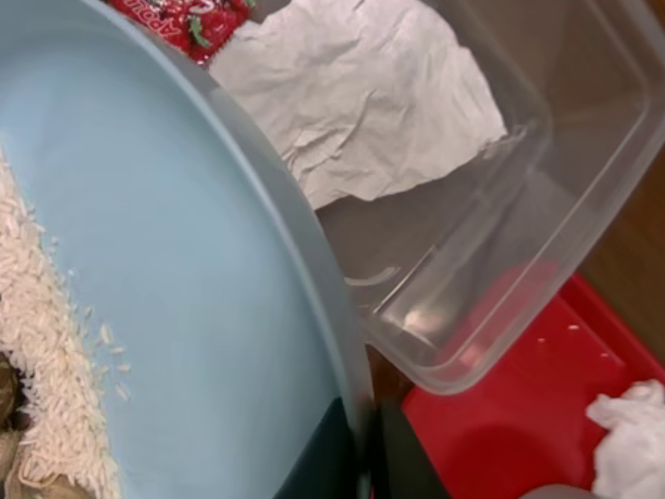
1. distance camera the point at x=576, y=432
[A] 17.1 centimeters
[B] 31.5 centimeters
[B] 31.5 centimeters
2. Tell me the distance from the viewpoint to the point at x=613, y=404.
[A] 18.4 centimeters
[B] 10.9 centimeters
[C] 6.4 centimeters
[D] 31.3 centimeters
[D] 31.3 centimeters
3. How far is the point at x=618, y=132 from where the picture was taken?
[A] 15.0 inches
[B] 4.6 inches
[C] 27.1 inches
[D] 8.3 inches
[D] 8.3 inches
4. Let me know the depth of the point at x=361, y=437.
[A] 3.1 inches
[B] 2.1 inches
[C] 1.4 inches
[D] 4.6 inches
[A] 3.1 inches
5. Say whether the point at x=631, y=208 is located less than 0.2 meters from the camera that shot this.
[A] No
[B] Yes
[A] No
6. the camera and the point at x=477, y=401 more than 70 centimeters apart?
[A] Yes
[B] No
[B] No
